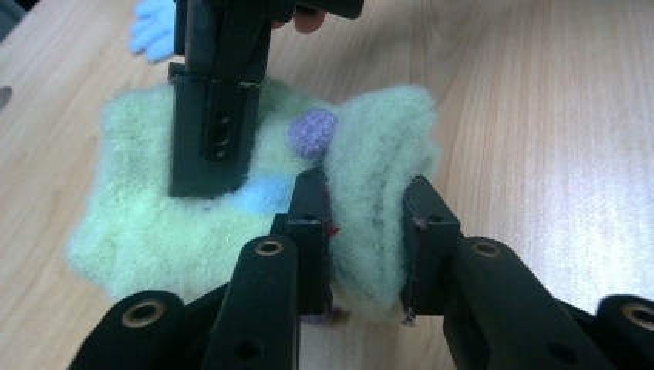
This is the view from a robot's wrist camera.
The scene depth at the fuzzy green glove at (x=192, y=224) is 9 centimeters.
In camera coordinates, the purple bobble at (x=312, y=131) has a depth of 10 centimeters.
The direct distance between pixel (x=576, y=218) and the purple bobble at (x=312, y=131) works out to 10 centimeters.
In camera coordinates, pixel (x=576, y=218) has a depth of 12 centimeters.
Measured from the camera, pixel (x=471, y=190) is 13 centimeters away.
From the viewpoint of this photo, pixel (x=59, y=318) is 17 centimeters away.
